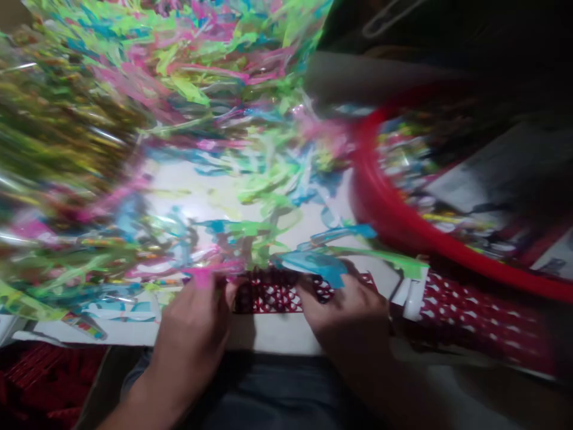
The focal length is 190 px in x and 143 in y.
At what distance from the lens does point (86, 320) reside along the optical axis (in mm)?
185

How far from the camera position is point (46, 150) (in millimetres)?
170

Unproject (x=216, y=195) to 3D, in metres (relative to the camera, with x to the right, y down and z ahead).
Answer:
(-0.120, -0.044, 0.305)

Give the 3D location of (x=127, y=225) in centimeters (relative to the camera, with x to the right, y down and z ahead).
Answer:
(-20.9, 1.9, 20.5)

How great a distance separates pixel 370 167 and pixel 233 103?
27.5 cm

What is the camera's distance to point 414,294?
9.01 inches

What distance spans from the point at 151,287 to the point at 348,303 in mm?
209

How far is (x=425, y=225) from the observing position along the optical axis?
211 millimetres

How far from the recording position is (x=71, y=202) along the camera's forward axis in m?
0.18

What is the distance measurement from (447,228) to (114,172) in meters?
0.44

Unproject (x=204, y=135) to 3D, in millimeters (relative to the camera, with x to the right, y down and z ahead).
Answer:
(-156, -200, 332)

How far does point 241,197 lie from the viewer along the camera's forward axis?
1.022 ft

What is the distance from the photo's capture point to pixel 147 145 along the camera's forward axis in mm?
298

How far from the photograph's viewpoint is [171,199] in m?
0.29

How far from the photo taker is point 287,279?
277 mm
